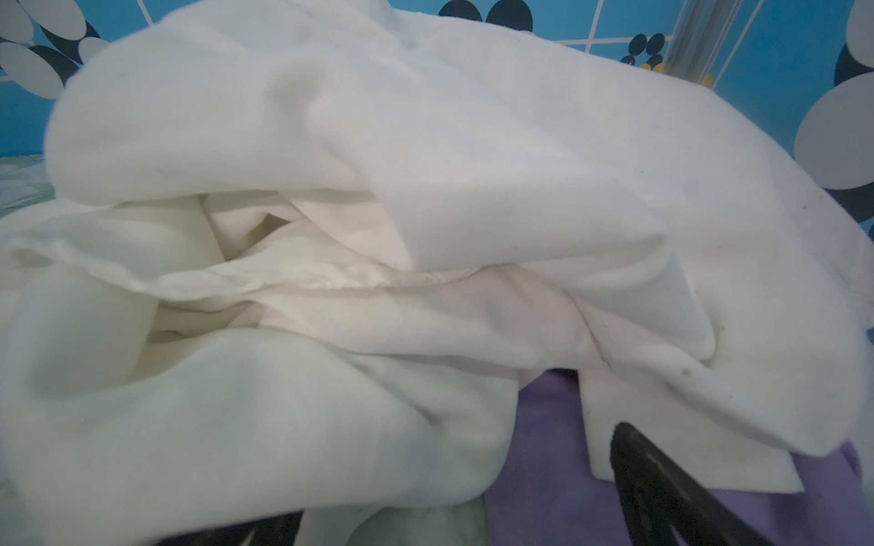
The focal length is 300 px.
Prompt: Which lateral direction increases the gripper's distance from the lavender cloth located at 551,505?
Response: left

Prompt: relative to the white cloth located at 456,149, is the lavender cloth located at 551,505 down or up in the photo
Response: down

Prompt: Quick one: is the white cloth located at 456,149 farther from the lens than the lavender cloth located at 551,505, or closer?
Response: closer

